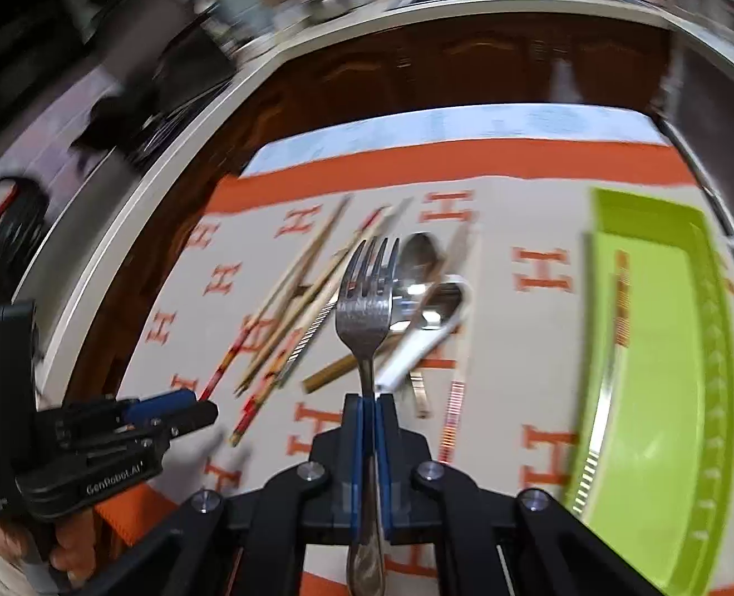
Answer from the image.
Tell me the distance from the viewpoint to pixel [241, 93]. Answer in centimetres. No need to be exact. roughly 67 cm
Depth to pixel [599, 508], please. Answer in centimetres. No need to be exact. roughly 15 cm
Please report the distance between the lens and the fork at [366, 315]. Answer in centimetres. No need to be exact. roughly 15 cm
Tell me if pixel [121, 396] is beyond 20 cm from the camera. yes
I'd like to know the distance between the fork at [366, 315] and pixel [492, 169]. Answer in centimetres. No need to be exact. roughly 29 cm
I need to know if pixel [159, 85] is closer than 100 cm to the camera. yes
